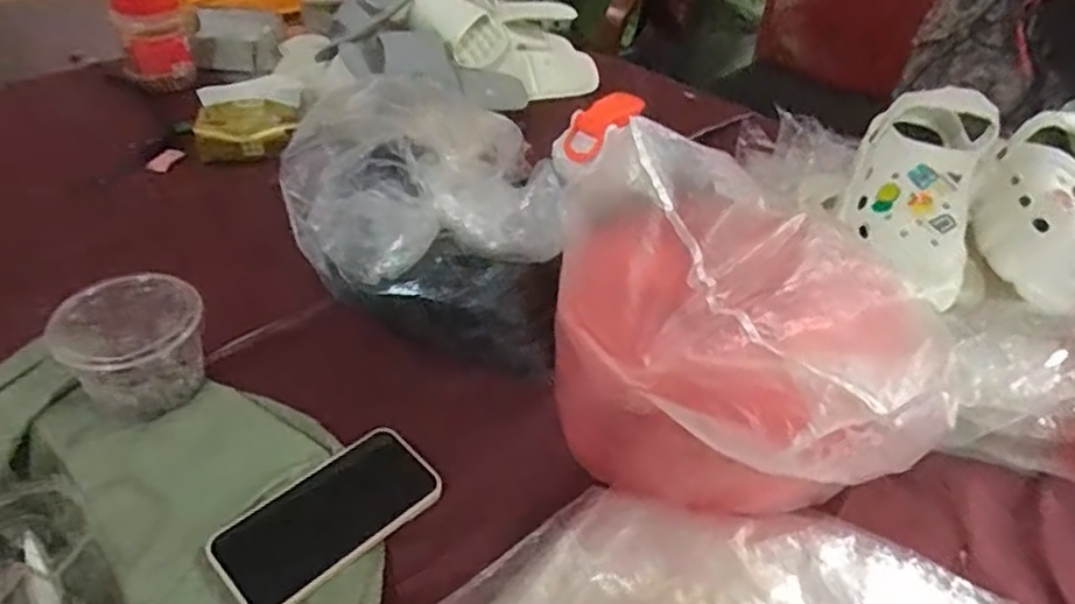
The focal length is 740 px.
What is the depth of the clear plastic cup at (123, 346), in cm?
62.4
